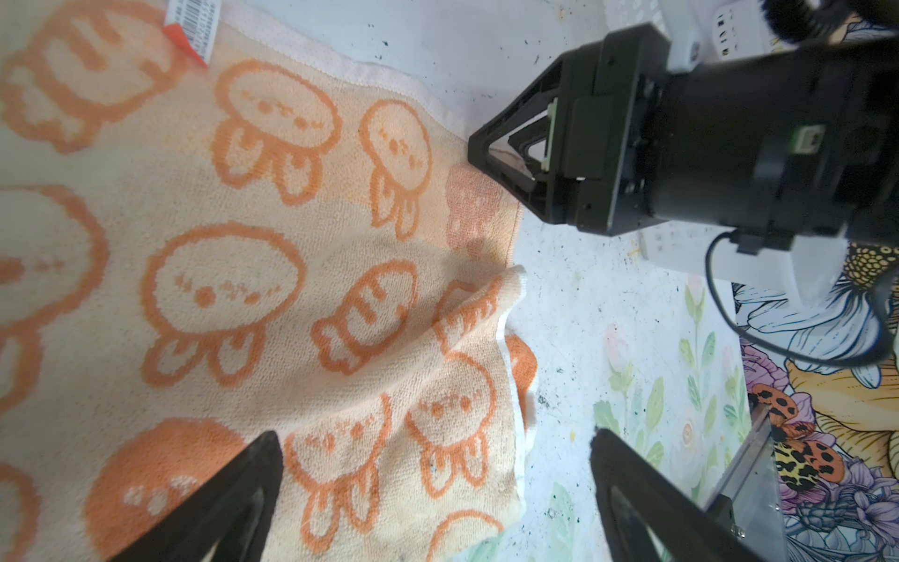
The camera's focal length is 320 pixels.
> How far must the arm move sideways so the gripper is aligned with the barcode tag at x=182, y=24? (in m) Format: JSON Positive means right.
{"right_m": -0.102}
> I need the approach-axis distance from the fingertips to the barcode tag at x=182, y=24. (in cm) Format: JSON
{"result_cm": 9.7}
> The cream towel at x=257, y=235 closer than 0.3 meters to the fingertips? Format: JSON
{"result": true}
